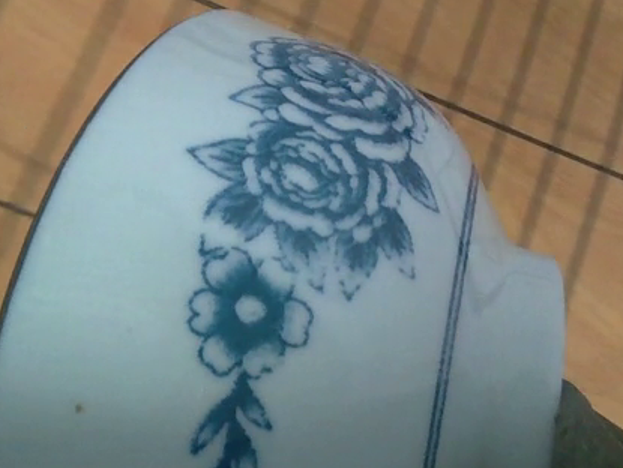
**Which is the more distant of the spot at pixel (242, 30) and the spot at pixel (138, 15)?
A: the spot at pixel (138, 15)
B: the spot at pixel (242, 30)**
A

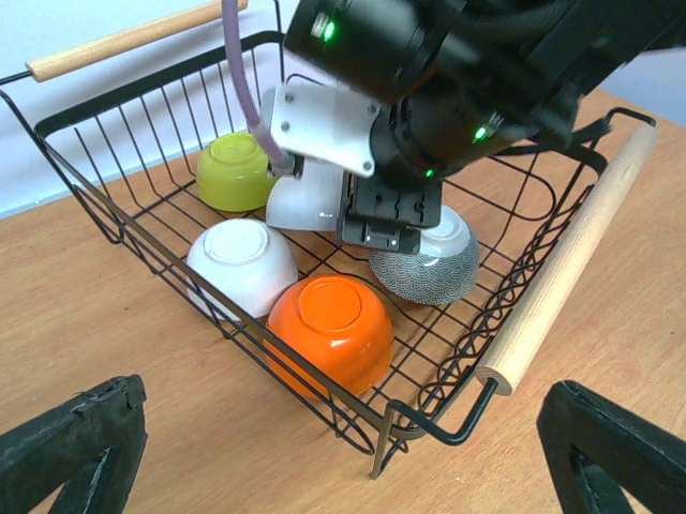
**Which is the more distant of the spot at pixel (340, 498) and the spot at pixel (397, 141)?
A: the spot at pixel (340, 498)
B: the spot at pixel (397, 141)**
A

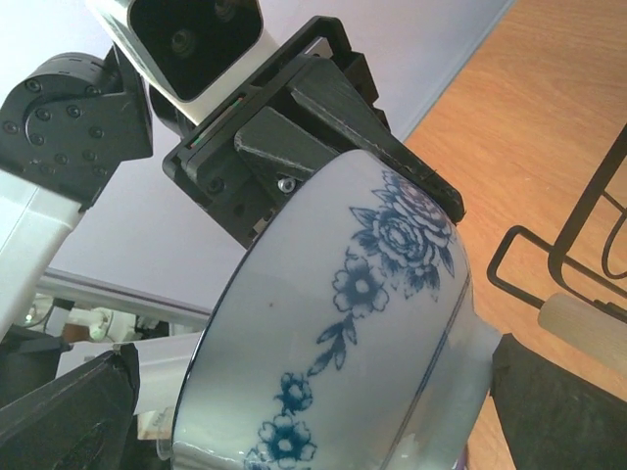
**Which is the more distant of the spot at pixel (155, 232) and the spot at pixel (621, 94)?
A: the spot at pixel (155, 232)
B: the spot at pixel (621, 94)**
A

